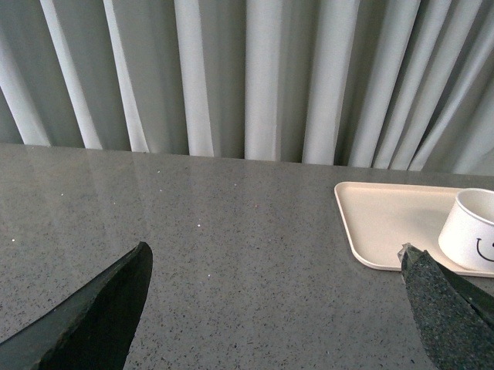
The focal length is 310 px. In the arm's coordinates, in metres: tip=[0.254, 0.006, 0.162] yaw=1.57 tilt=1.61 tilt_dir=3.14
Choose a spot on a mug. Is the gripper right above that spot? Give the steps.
Mug: pixel (467, 233)
Where the gripper would land: below the image
Error right in the image ~ 0.290 m
Error up in the image ~ 0.249 m
Image right, in the arm's axes = (cos(yaw), sin(yaw)) = (cos(1.57), sin(1.57)) = (0.001, 1.000)
Image up, in the arm's axes = (-sin(yaw), cos(yaw)) = (-1.000, 0.001)
Move = error right * image right + error up * image up = 0.290 * (0.001, 1.000) + 0.249 * (-1.000, 0.001) = (-0.249, 0.290) m
Target = tip + move = (0.254, 0.006) + (-0.249, 0.290) = (0.005, 0.296) m
Distance to move = sqrt((-0.249)**2 + 0.290**2) = 0.382 m
Lined up (within 0.02 m)? 0.382 >= 0.02, so no
